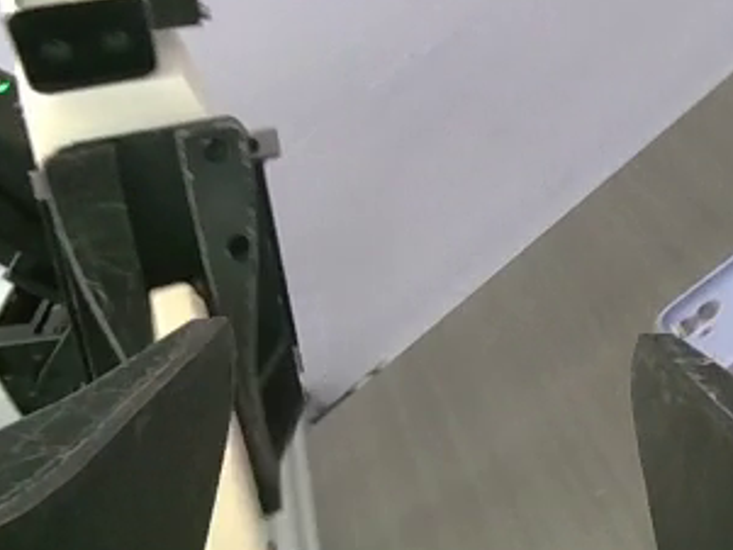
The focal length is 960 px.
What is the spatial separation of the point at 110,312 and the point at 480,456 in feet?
1.416

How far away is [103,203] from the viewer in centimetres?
29.5

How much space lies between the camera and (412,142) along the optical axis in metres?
0.809

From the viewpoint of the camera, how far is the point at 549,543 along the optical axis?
0.578 meters

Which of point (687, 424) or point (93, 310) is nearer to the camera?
point (687, 424)

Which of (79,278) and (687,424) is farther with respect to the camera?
(79,278)

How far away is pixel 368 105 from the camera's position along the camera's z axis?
2.588ft

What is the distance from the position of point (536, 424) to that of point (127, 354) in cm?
42.3

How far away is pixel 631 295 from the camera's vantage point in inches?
26.18

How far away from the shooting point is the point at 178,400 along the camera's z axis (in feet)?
0.406

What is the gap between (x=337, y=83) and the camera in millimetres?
776

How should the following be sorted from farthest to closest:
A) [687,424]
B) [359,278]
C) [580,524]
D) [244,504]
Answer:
1. [359,278]
2. [580,524]
3. [244,504]
4. [687,424]

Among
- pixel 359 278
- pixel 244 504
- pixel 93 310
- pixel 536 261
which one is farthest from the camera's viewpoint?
pixel 359 278

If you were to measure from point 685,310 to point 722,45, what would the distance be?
306mm

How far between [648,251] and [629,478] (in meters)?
0.188

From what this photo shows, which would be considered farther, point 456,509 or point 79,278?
point 456,509

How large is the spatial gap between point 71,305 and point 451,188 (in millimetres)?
549

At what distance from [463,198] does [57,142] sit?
1.857ft

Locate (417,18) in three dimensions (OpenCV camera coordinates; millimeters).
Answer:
(42, -206, 758)

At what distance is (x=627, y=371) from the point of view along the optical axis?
2.042ft

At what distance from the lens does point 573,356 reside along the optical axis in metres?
0.671

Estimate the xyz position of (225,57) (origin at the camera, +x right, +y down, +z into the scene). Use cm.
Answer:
(-10.9, -17.1, 75.4)

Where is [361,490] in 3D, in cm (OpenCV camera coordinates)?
(-0.2, 16.5, 74.6)
